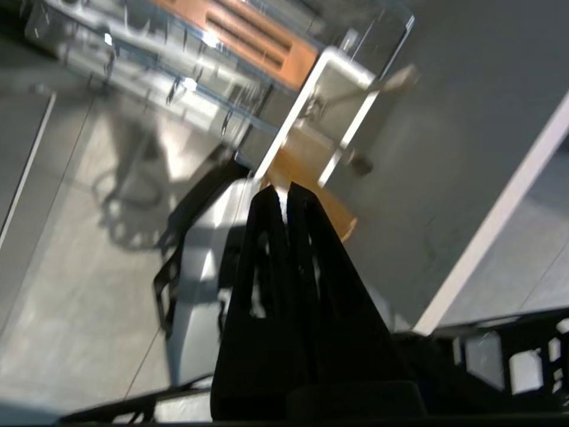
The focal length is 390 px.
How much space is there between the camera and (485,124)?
295 millimetres

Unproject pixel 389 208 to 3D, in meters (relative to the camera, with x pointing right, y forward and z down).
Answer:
(0.091, 0.345, -0.005)

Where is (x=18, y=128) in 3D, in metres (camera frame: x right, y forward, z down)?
(-0.314, 0.432, -0.101)

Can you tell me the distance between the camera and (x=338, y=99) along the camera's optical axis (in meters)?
0.449

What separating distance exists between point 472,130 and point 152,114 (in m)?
0.760

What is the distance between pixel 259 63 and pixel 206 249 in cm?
48.0

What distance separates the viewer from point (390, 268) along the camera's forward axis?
1.036 feet

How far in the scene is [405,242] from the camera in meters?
0.314

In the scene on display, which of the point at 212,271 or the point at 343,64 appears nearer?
the point at 343,64

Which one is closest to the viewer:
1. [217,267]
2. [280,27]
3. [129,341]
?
[280,27]

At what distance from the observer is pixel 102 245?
97.8 centimetres

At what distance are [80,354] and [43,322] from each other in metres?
0.150

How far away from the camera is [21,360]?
1.044m

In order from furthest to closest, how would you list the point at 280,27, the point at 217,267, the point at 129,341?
the point at 129,341 > the point at 217,267 > the point at 280,27

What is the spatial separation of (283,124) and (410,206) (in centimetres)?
16.5

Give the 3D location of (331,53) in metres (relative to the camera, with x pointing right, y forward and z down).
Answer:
(0.046, 0.392, -0.160)

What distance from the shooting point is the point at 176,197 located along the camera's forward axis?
983mm

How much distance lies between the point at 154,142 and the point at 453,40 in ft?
2.369

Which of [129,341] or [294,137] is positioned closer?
[294,137]

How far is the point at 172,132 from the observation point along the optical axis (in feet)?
3.007

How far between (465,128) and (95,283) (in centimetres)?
99.8

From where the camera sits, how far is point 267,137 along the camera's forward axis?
43.5 cm
